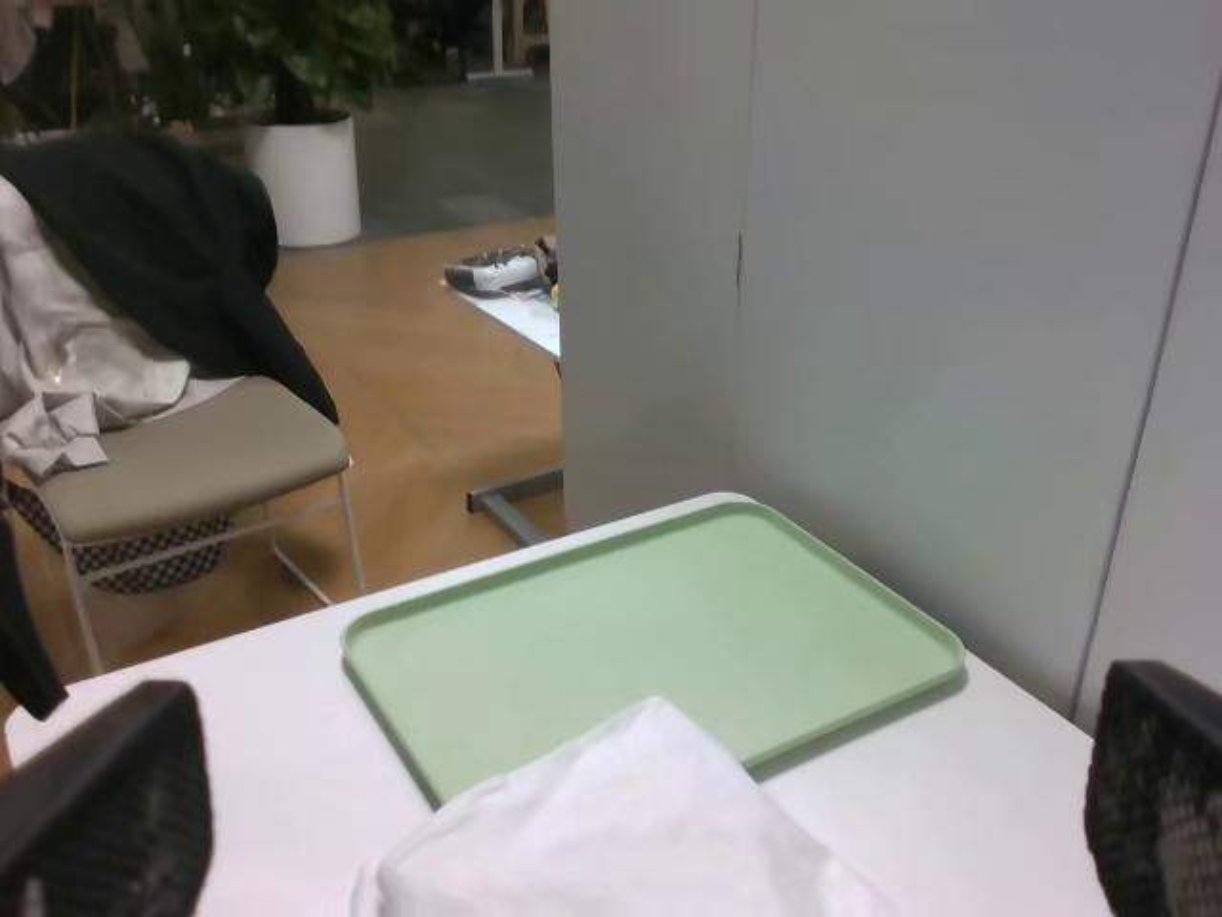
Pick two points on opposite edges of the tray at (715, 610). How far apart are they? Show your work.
True size: about 35.0 cm
Opposite edges: (392, 740), (885, 588)
Apparent size = sqrt((885 - 392)^2 + (740 - 588)^2) = 516 px
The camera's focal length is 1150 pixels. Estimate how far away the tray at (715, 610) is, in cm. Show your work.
Distance = focal length * true size / apparent size = 1150 * 35.0 / 516 = 78.0 cm
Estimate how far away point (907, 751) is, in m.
0.66
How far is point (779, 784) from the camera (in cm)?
64.0
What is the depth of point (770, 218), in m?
0.82
